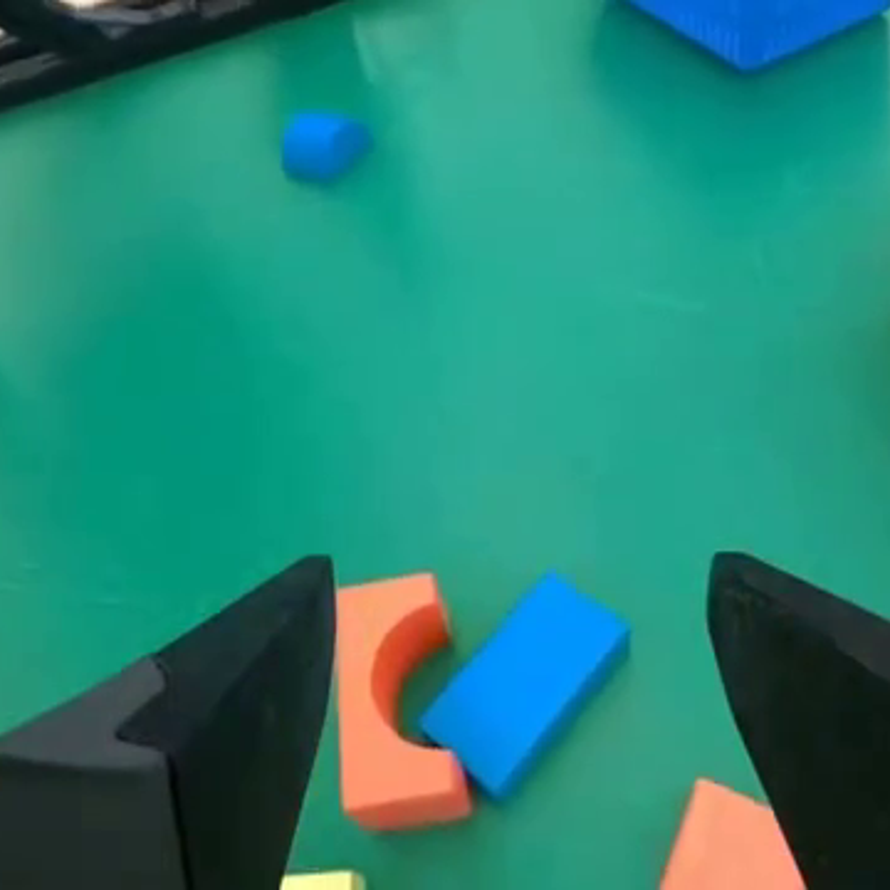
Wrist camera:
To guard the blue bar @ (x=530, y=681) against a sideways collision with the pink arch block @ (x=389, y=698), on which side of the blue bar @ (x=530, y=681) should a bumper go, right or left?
Left.
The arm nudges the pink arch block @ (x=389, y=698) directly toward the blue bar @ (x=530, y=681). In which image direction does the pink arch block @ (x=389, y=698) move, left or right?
Right.
